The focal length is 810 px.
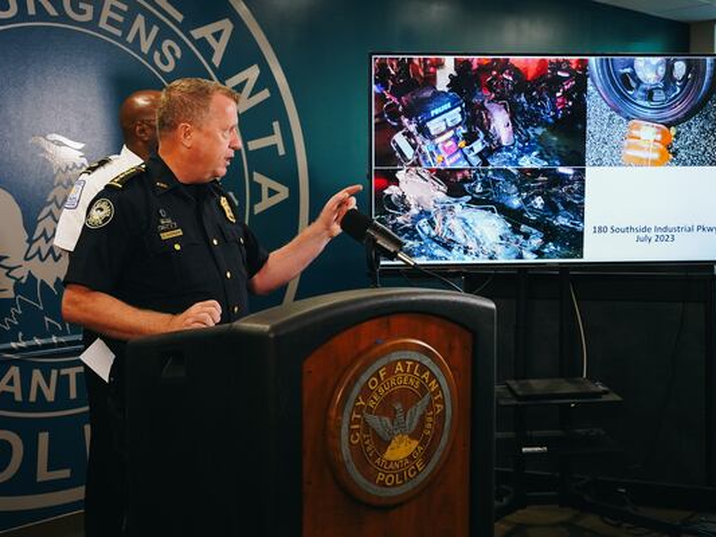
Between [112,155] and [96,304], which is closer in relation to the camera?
[96,304]

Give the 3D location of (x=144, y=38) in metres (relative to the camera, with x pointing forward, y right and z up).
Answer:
(3.24, -0.85, 0.92)

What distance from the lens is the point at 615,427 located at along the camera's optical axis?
11.4 ft

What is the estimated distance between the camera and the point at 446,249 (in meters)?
3.18

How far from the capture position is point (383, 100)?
313 centimetres

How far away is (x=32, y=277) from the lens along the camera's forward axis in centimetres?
297

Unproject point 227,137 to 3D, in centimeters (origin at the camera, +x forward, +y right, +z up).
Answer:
(198, -32, 32)

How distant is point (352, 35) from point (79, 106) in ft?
4.96

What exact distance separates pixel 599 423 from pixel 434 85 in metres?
1.59

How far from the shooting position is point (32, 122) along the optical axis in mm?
2941

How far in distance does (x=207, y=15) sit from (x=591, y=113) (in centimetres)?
165

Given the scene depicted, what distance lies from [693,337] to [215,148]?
92.1 inches

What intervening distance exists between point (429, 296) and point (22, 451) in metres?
2.44

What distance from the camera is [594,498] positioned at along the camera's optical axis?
3.40m

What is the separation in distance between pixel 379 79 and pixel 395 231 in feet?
1.93

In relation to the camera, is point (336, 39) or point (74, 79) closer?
point (74, 79)

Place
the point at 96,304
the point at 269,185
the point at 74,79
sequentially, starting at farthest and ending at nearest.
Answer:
the point at 269,185 > the point at 74,79 > the point at 96,304

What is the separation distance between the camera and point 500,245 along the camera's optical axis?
10.5 feet

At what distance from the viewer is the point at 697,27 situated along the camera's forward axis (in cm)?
607

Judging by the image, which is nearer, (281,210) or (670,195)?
(670,195)

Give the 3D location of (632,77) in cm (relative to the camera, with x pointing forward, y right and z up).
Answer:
(316, 106, 74)

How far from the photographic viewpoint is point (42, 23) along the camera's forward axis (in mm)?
2935

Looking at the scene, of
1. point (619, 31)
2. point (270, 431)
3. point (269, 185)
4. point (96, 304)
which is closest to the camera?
point (270, 431)
